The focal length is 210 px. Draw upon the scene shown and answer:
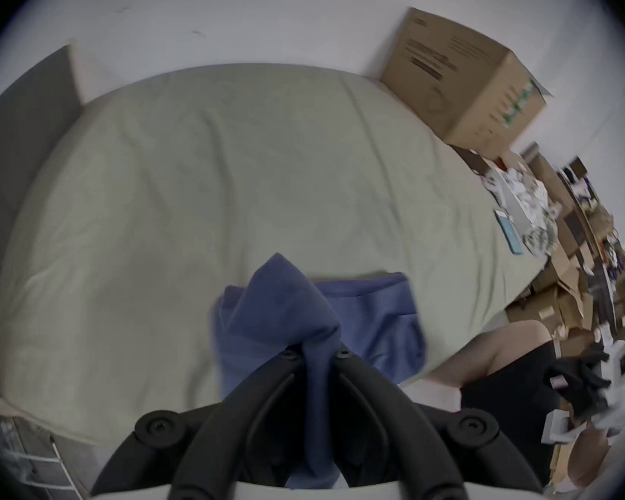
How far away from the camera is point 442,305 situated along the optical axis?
31.8 centimetres

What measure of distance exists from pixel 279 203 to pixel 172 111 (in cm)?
44.2

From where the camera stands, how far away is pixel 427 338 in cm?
28.3

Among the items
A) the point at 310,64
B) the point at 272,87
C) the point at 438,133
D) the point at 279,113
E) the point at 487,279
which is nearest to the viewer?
the point at 487,279

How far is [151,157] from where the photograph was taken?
0.33m

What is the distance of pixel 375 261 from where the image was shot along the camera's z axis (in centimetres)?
32.4

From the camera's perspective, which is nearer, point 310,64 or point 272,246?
point 272,246

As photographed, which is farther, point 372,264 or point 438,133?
point 438,133

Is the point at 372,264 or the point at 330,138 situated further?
the point at 330,138

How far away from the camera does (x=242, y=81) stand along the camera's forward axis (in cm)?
55.3

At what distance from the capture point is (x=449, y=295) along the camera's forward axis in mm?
330

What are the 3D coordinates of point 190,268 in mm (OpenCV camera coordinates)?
(-164, 24, 257)

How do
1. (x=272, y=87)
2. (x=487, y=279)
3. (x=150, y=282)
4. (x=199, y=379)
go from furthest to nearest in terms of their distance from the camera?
(x=272, y=87) → (x=487, y=279) → (x=150, y=282) → (x=199, y=379)

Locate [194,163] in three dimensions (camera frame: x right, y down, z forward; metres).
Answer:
(-0.219, -0.161, 0.340)

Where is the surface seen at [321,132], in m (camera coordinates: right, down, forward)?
(0.022, -0.279, 0.462)

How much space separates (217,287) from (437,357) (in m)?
0.34

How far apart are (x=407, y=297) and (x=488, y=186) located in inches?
25.95

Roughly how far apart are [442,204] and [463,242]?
10.6 cm

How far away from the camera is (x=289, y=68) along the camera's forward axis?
2.285 ft

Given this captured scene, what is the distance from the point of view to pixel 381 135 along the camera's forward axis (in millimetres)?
530

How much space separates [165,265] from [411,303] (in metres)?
0.36

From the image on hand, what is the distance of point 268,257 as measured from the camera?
0.29m

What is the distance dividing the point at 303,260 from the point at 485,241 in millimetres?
484
